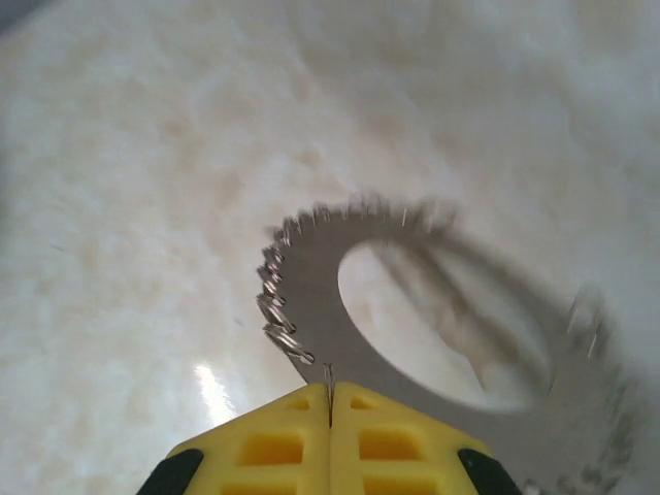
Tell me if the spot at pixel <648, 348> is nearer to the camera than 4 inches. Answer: no
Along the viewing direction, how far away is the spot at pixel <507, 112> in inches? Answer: ~9.3 inches
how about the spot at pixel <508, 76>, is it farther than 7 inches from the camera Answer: yes
